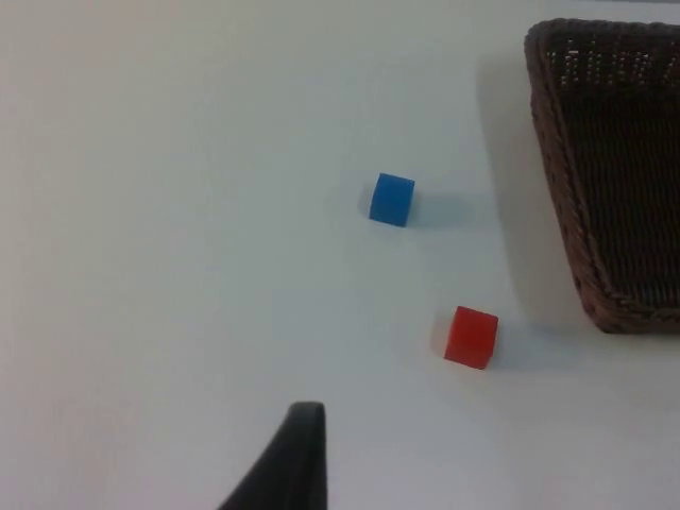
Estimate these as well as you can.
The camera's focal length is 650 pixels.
(1) To get to the red block located at (473, 328), does the large blue block located at (393, 196) need to travel up or down in the frame?
Solution: down
(2) To place the wicker weave at the horizontal centre of the image, should we move it left or right?
Solution: left
(3) From what you can see on screen, is the wicker weave up or down from the red block located at (473, 328)?
Solution: up
(4) Is the 6.8 centimetres finger gap too small to fit the large blue block located at (393, 196)? Answer yes or no.
Solution: no
(5) Which direction, right or left, gets the wicker weave over to the large blue block located at (393, 196)?
Solution: left
(6) Does the width of the red block located at (473, 328) fall short of 6 centimetres? Answer yes or no.
Solution: yes
(7) Pick the red block located at (473, 328) as your reference: is the wicker weave to the left or to the right in the frame?
Solution: right
